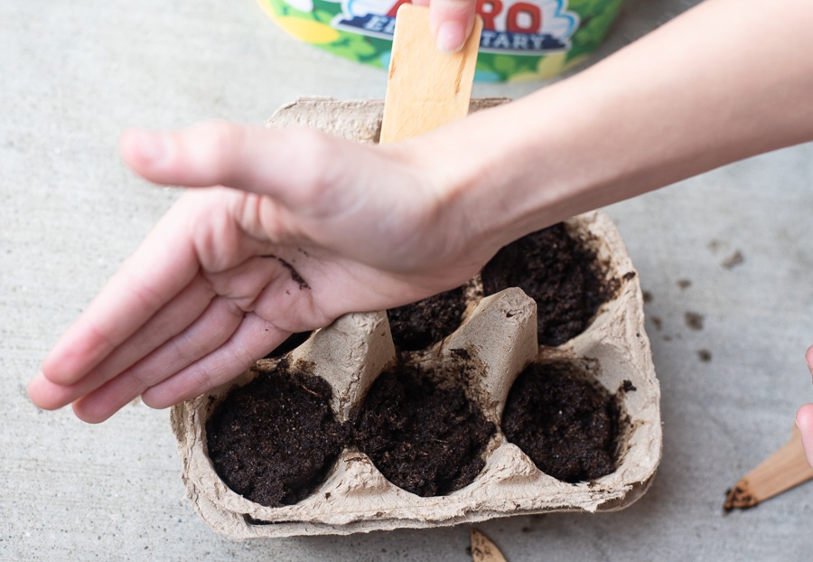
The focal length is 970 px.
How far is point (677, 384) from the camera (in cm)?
37.8
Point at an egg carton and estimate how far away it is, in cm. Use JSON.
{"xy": [489, 390], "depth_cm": 30.7}
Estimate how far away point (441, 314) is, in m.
0.320
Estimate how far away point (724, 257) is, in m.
0.403
